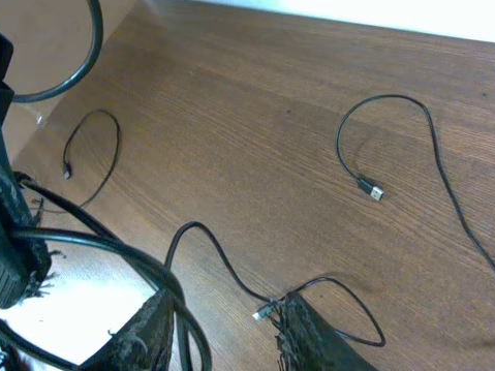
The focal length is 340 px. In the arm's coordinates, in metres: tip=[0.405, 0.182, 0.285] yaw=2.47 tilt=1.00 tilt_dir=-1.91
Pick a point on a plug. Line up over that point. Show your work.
Plug: at (365, 184)
Going straight down, the gripper lands at: (367, 348)
Gap right in the image ≈ 0.028 m
Gap up in the image ≈ 0.172 m
Image right, in the arm's axes = (cos(yaw), sin(yaw)) = (cos(2.47), sin(2.47)) = (-0.783, 0.622)
Image up, in the arm's axes = (-sin(yaw), cos(yaw)) = (-0.622, -0.783)
Move = gap right × image right + gap up × image up = 0.028 × (-0.783, 0.622) + 0.172 × (-0.622, -0.783) = (-0.129, -0.117) m
Goal = tip + move = (0.405, 0.182) + (-0.129, -0.117) = (0.276, 0.065) m
Distance to move = √((-0.129)² + (-0.117)²) = 0.174 m
Lined up already (within 0.02 m)? 0.174 ≥ 0.02, so no
